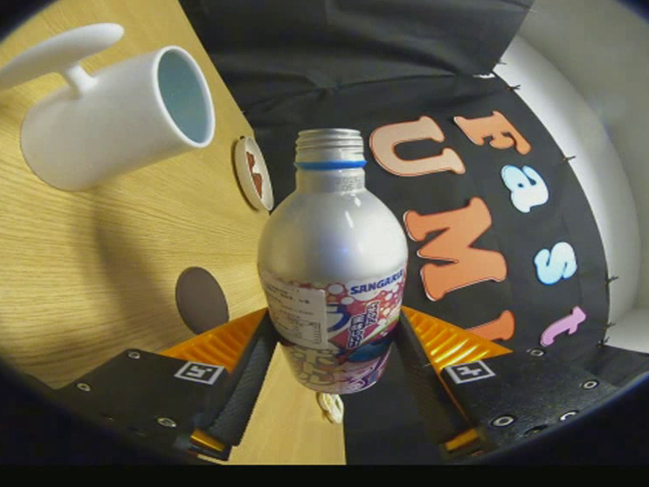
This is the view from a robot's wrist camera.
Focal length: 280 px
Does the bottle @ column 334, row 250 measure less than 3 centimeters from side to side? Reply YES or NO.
NO.

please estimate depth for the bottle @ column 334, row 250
Around 9.9 centimeters.

